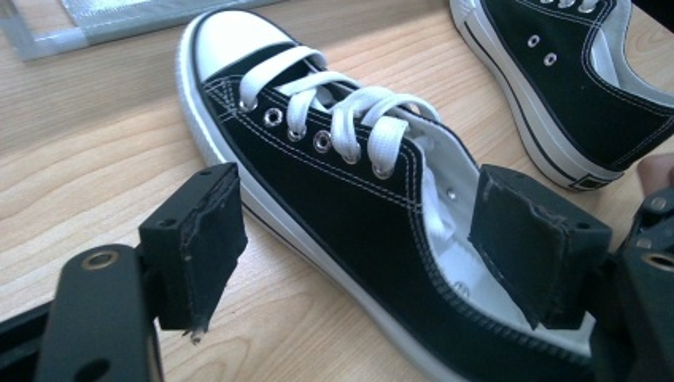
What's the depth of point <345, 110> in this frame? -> 5.9 inches.
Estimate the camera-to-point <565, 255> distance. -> 2.8 inches.
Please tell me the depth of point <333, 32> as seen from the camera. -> 10.9 inches.
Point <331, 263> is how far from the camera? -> 6.7 inches.
